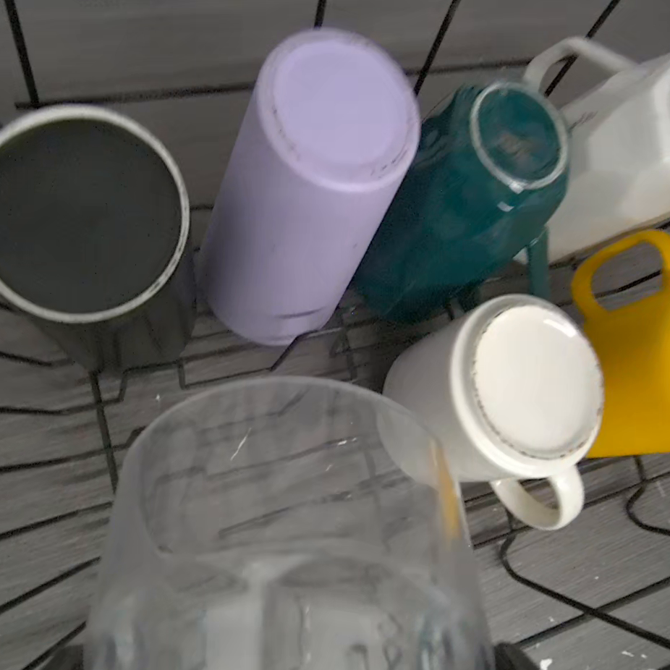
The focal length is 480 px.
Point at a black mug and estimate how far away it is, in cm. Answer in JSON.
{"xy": [74, 197], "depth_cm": 18.0}
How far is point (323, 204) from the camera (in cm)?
17.3
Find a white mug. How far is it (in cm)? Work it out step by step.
Pixel: (499, 380)
Edges: (451, 324), (582, 482)
Size in the image = sqrt((582 - 451)^2 + (482 - 324)^2) = 205 px
True size: about 9.7 cm
Depth = focal length * true size / size in the image = 480 * 9.7 / 205 = 22.7 cm
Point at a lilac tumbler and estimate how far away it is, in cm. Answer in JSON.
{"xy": [331, 127], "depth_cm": 16.7}
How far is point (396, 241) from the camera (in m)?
0.25
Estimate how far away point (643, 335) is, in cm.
24.4
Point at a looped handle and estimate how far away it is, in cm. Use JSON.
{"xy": [668, 245], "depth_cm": 26.0}
